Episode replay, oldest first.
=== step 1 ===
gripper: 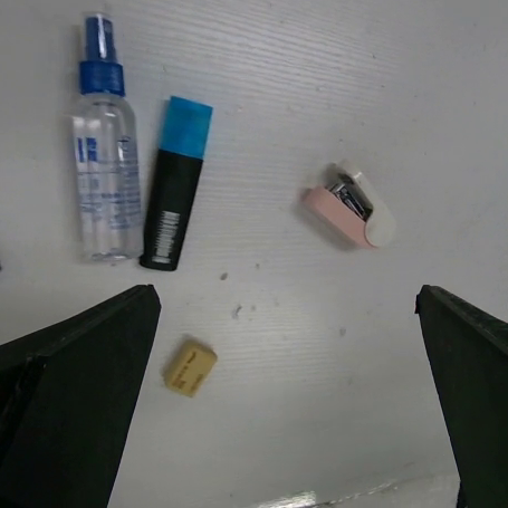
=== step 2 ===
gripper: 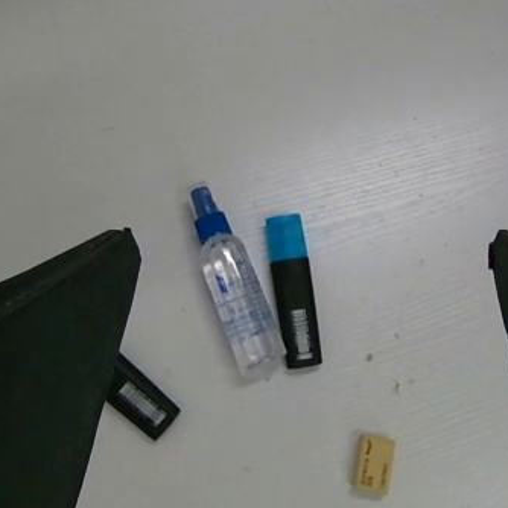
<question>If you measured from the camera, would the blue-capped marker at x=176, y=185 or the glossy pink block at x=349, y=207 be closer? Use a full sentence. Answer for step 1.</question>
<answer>Of the blue-capped marker at x=176, y=185 and the glossy pink block at x=349, y=207, the camera is closer to the blue-capped marker.</answer>
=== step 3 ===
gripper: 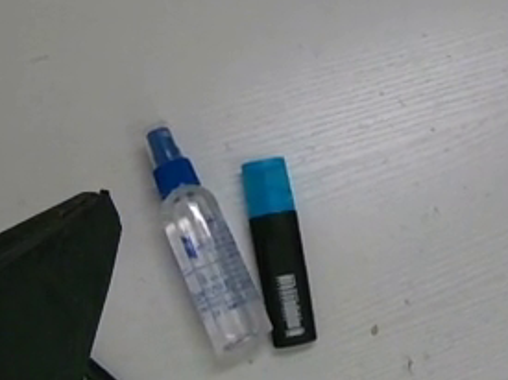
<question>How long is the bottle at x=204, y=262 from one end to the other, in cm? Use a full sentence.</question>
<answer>At full length, the bottle at x=204, y=262 measures close to 13.6 cm.</answer>
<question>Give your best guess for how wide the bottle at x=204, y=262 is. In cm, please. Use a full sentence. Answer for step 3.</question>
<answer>To fit around the bottle at x=204, y=262, the fingers should spread 3.5 cm.</answer>
